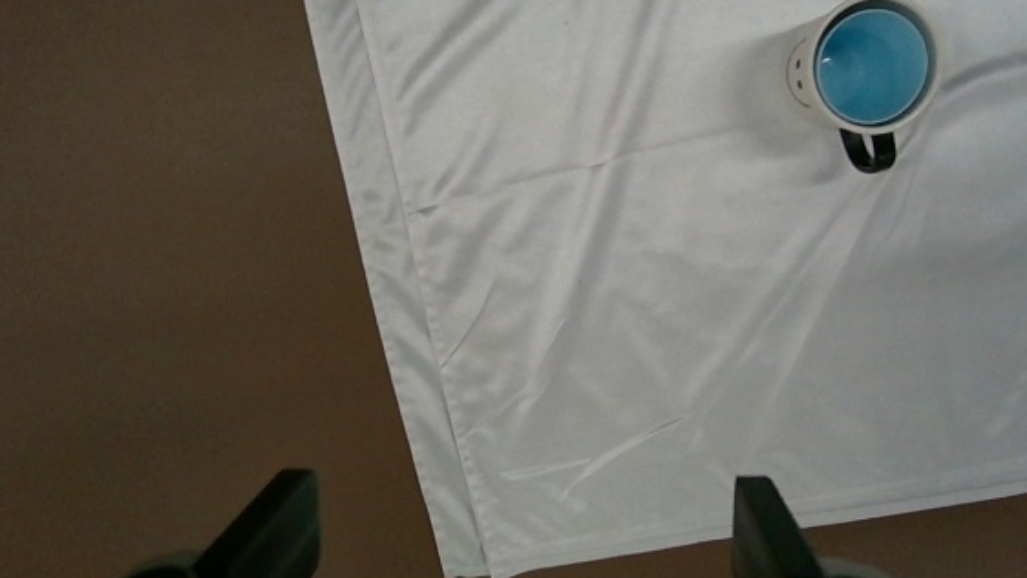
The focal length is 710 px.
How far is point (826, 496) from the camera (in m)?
0.629
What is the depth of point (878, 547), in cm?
63.8
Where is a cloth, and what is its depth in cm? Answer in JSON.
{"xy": [645, 288], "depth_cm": 59.8}
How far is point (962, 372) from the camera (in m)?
0.609
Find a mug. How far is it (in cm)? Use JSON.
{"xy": [861, 66], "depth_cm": 51.0}
